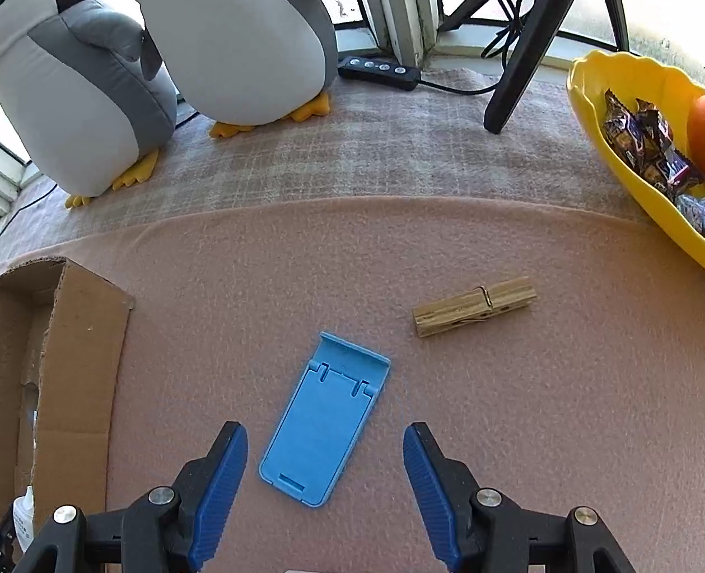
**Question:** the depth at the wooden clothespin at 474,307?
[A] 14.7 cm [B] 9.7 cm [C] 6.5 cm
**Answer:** [A]

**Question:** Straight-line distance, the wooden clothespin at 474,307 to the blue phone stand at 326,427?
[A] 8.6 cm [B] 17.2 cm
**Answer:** [A]

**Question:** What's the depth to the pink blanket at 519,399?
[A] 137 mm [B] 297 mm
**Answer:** [A]

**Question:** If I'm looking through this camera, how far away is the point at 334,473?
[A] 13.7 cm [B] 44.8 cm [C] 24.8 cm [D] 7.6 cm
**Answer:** [A]

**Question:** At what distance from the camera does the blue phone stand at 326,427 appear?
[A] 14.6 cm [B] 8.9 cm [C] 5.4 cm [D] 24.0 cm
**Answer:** [A]

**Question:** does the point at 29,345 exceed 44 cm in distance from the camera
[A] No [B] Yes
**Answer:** [A]

